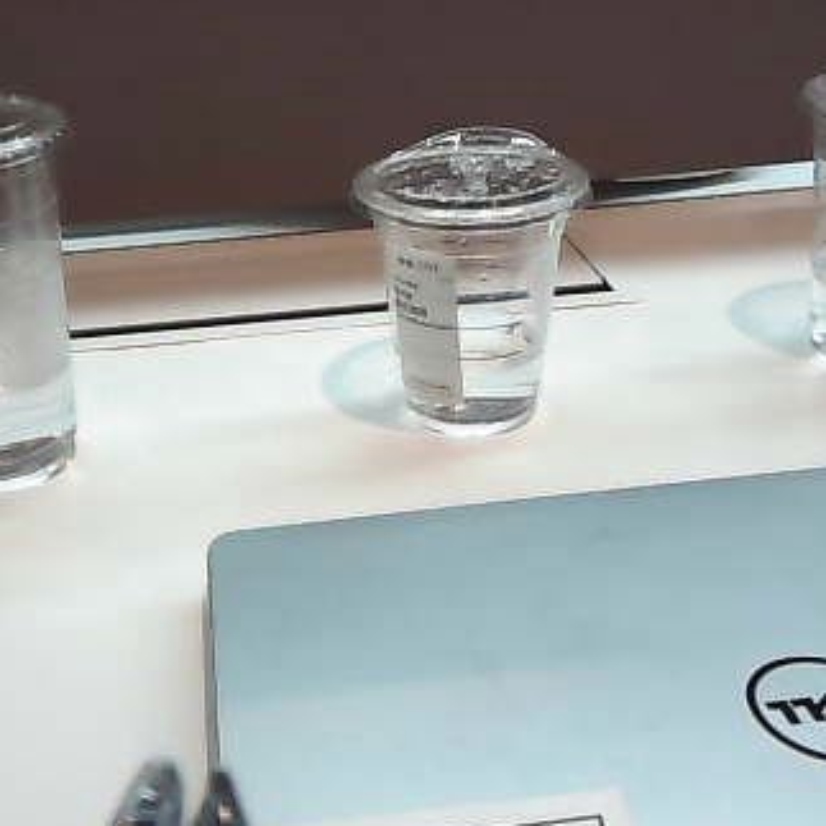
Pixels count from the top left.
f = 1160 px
### If objects in the photo were listed from top to bottom, which of the closed silver laptop or the coffee cup would come earlier?
the coffee cup

### If the closed silver laptop were moved to the other side of the coffee cup, which way would it travel in the picture, left or right?
left

### If sunlight bounced off a mirror at the closed silver laptop and landed on the coffee cup, which way in the frame would the reflected light travel, left or right?
left

### In a Cartesian frame with y pointing up over the image, would subtracting the y of the coffee cup from the y of the closed silver laptop give a positive or negative number?
negative

